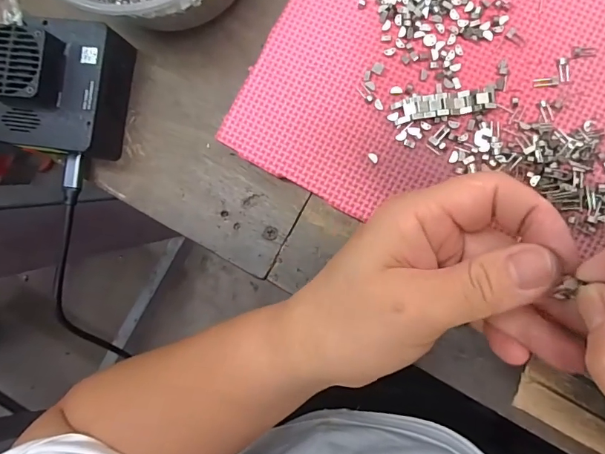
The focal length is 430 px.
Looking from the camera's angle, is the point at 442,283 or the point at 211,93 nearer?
the point at 442,283

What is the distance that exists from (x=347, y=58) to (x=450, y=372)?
193 millimetres

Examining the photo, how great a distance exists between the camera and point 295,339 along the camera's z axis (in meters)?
0.183

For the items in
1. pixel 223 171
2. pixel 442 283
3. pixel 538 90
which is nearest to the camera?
pixel 442 283

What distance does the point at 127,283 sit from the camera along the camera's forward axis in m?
1.059

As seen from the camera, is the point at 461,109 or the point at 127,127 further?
the point at 127,127

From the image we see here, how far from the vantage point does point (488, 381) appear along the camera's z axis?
0.824 feet

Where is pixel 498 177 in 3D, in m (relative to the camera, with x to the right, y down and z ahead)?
(0.076, -0.019, 0.163)

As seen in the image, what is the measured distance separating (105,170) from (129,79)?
6.2 cm

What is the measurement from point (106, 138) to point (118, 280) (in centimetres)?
84.8

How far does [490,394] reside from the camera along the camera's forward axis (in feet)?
0.820

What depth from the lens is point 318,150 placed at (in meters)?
0.251

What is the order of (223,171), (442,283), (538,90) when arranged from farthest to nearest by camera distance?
1. (223,171)
2. (538,90)
3. (442,283)

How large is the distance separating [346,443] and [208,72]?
28.6 centimetres

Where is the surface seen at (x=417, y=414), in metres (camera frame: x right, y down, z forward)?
(0.120, 0.194, 0.454)

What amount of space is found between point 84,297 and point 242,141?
2.892 ft

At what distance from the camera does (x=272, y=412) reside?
22.1cm

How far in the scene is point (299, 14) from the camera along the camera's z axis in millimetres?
253

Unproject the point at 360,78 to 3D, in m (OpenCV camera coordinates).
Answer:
(0.034, -0.087, 0.247)

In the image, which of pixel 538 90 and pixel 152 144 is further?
pixel 152 144

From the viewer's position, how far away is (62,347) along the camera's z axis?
1.223 m

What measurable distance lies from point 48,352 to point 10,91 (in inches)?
45.47

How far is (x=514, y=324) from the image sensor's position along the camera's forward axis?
0.582ft
